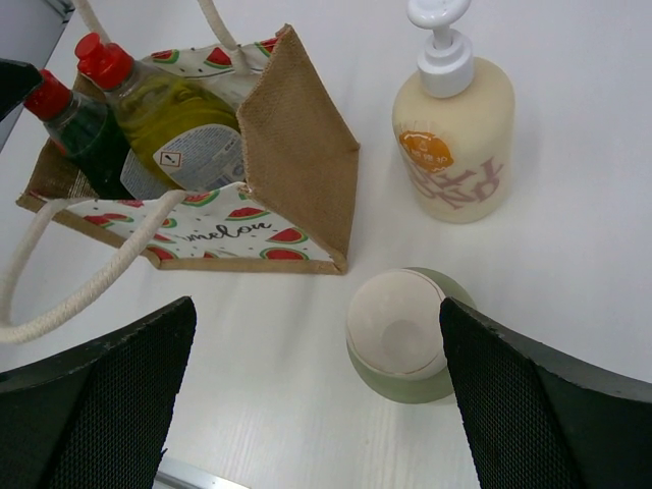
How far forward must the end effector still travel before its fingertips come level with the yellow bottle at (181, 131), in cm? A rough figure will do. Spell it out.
Nineteen centimetres.

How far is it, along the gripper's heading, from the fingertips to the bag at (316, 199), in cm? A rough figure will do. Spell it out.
Sixteen centimetres.

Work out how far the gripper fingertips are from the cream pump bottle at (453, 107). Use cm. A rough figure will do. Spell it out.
Fifteen centimetres.

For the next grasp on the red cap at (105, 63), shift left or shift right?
Left.

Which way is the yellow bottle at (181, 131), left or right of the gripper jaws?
Left.

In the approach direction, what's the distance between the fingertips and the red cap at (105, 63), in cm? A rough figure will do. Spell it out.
Eighteen centimetres.

